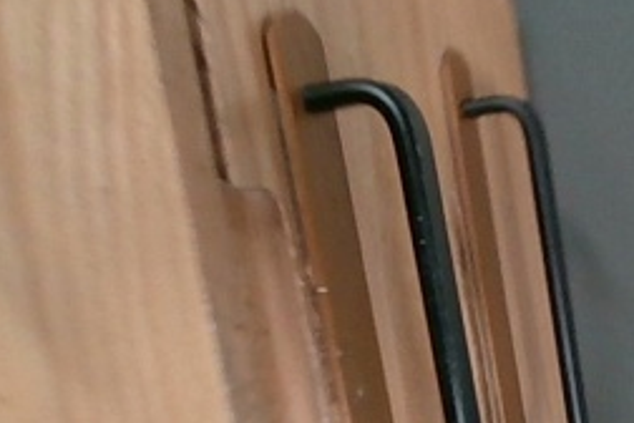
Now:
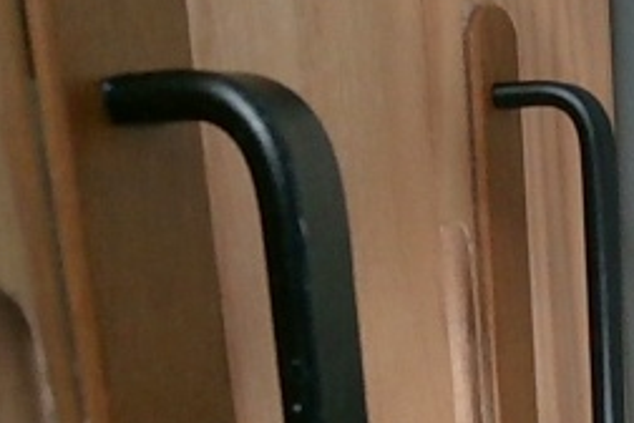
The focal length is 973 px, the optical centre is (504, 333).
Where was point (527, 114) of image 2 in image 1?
[482, 122]
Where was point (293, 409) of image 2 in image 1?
[420, 244]
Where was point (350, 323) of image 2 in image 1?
[438, 198]
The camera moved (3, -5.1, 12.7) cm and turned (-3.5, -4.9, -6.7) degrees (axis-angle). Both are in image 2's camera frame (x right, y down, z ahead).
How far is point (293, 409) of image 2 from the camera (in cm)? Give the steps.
In image 1: (420, 244)
Lens distortion: small
With the camera's turn undone = (420, 244) rotated by (3.5, 4.9, 6.7) degrees = (517, 180)
Shift in y = 180 − 409 = -229 px
Pixels from centre = 180 − 333 = -153 px
Depth = (focal length × move down − pixels from centre × move ahead) ÷ shift = (973 × (-5.1) − (-153) × 12.7) ÷ (-229) = (-4962.3 − (-1943.1)) ÷ (-229) = -3019.2 ÷ (-229) = 13.2 cm
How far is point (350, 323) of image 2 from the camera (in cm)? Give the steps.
In image 1: (438, 198)
Lens distortion: small
With the camera's turn undone = (438, 198) rotated by (3.5, 4.9, 6.7) degrees = (541, 135)
Shift in x = 541 − 350 = 191 px
Pixels from centre = 541 − 504 = 37 px
Depth = (focal length × move right − pixels from centre × move ahead) ÷ shift = (973 × 3 − 37 × 12.7) ÷ 191 = (2919 − 469.9) ÷ 191 = 2449.1 ÷ 191 = 12.8 cm
